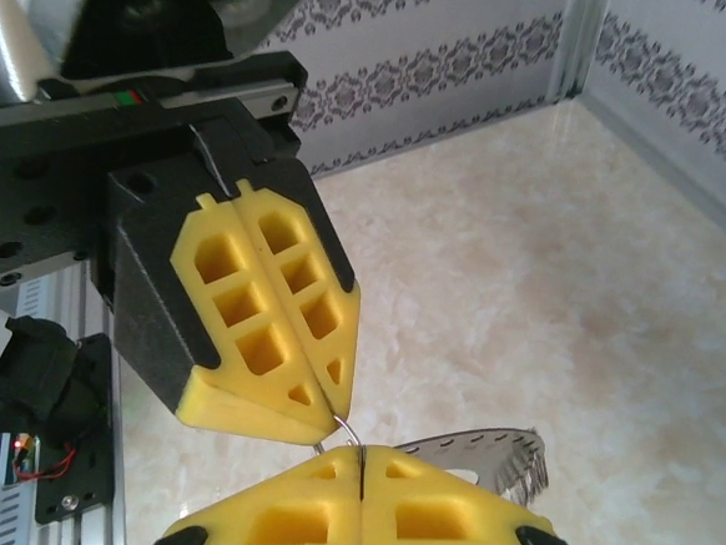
[INFO] distance camera to point column 71, row 494: 454 millimeters
[INFO] 3D dist point column 71, row 494 to point column 283, row 226: 471 millimeters
[INFO] point column 326, row 25 depth: 619 millimeters
[INFO] point column 537, row 346 depth estimate: 504 millimeters
[INFO] depth of point column 283, row 226: 128 millimeters
[INFO] point column 147, row 324 depth value: 112 millimeters
[INFO] point column 147, row 324–point column 537, row 346 distance: 458 millimeters
[INFO] point column 634, row 447 depth from viewpoint: 432 millimeters
